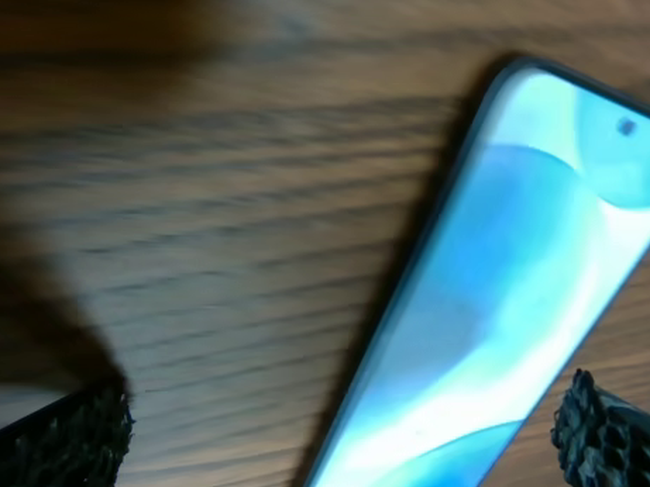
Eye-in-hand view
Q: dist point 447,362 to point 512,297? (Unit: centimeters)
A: about 2.4 cm
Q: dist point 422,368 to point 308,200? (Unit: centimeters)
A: about 5.7 cm
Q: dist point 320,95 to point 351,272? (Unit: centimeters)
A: about 4.1 cm
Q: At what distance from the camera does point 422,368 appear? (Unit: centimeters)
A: about 11.8 cm
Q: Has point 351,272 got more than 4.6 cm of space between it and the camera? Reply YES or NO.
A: YES
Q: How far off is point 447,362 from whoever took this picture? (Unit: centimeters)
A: about 12.0 cm
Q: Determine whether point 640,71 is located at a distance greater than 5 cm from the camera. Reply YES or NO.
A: YES
